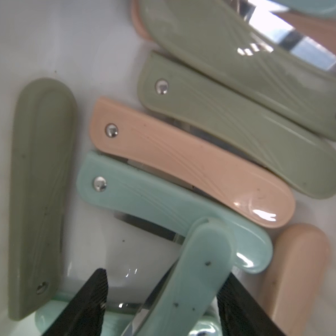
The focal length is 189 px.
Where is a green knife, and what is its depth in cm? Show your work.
Location: (41, 189)
Opposite edges: (29, 314), (49, 78)
Apparent span = sqrt((49 - 29)**2 + (314 - 78)**2) = 237 px
Real span ~ 9.8 cm
Distance from the camera = focal length * real span / apparent span = 189 * 9.8 / 237 = 7.8 cm
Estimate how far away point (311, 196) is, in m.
0.081
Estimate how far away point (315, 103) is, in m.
0.071
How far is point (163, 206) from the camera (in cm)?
8.2
